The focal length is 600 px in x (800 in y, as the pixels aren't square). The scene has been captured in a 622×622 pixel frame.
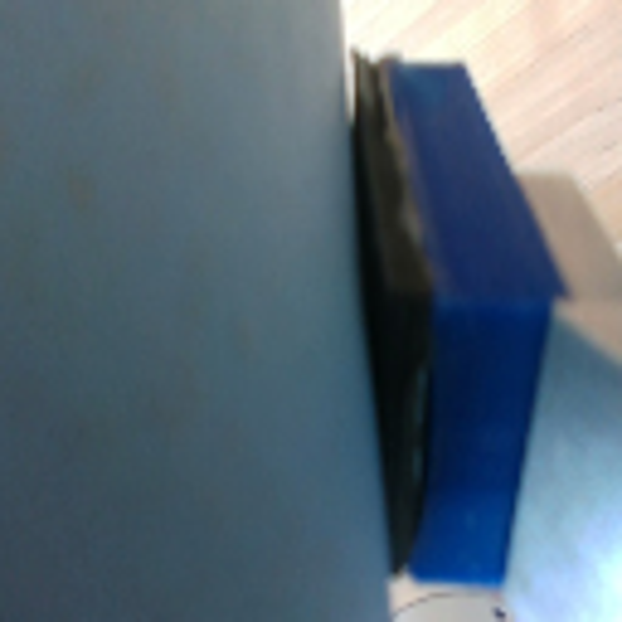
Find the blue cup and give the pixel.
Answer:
(172, 293)

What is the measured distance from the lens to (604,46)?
30.2cm

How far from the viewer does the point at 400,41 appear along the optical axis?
297 millimetres

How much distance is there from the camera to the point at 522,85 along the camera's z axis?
0.31 metres

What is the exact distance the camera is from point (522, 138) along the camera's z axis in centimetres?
32.5

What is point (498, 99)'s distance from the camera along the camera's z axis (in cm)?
31.4

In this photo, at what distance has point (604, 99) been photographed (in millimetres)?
316

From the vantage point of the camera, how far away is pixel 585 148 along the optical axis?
329 mm

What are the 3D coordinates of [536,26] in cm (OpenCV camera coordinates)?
(11.0, -10.4, 29.7)

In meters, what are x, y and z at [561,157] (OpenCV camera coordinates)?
(0.137, -0.062, 0.331)

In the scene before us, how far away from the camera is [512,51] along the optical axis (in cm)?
30.2
